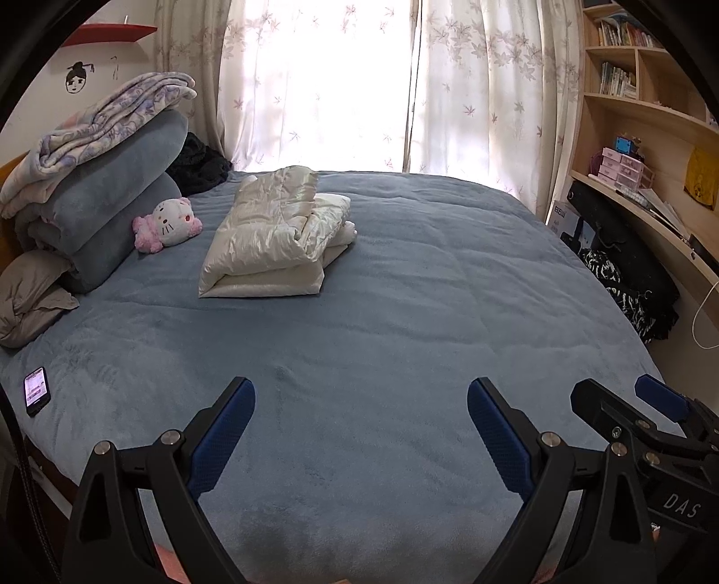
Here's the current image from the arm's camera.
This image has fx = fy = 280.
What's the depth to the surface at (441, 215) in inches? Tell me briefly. Around 33.7in.
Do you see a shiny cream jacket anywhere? yes
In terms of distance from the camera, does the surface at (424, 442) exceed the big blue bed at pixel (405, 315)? no
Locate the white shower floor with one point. I don't see a white shower floor.
